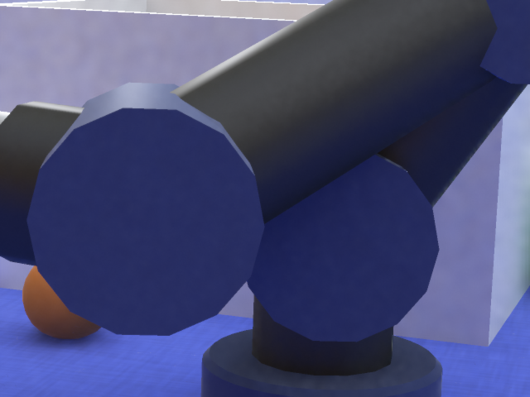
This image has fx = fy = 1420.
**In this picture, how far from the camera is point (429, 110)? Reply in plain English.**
The camera is 75 centimeters from point (429, 110).

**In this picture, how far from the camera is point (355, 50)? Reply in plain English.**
The camera is 72 centimeters from point (355, 50).

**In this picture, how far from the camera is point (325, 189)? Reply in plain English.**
The camera is 76 centimeters from point (325, 189).

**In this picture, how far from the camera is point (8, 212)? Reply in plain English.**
The camera is 69 centimeters from point (8, 212).

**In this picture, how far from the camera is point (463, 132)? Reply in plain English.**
The camera is 78 centimeters from point (463, 132).

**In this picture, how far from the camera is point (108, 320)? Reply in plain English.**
The camera is 65 centimeters from point (108, 320).

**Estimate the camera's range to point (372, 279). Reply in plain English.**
The camera is 77 centimeters from point (372, 279).

